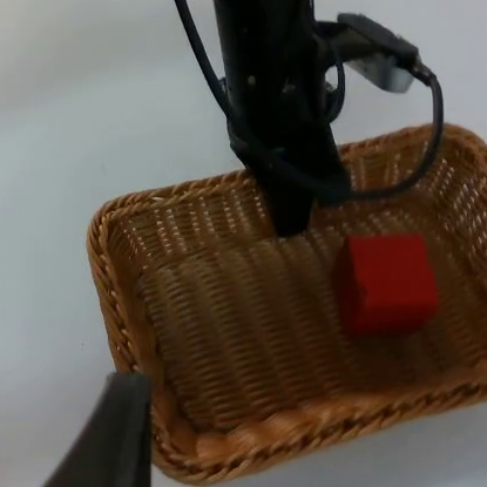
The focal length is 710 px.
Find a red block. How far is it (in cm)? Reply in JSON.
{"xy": [383, 275], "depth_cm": 45.9}
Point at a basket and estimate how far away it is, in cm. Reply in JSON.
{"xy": [221, 310], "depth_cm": 50.0}
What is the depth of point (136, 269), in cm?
50.1
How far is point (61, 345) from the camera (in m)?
0.494
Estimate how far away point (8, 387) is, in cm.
47.8
